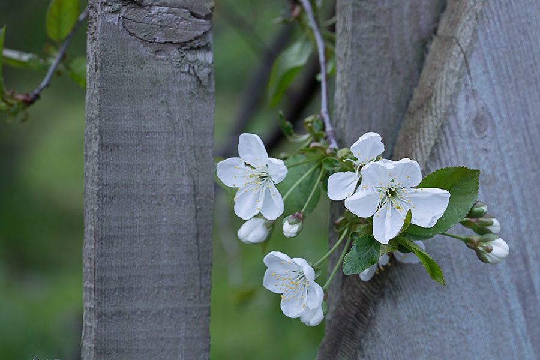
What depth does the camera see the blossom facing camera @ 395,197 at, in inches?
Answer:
The blossom facing camera @ 395,197 sits about 7.0 inches away.
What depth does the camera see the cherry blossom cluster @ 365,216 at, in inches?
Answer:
The cherry blossom cluster @ 365,216 sits about 6.9 inches away.
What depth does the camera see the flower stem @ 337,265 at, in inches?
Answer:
The flower stem @ 337,265 sits about 7.6 inches away.
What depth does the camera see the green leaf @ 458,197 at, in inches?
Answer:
The green leaf @ 458,197 sits about 7.1 inches away.
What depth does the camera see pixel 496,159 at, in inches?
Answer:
Pixel 496,159 sits about 8.4 inches away.
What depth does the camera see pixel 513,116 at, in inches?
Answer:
Pixel 513,116 sits about 8.5 inches away.
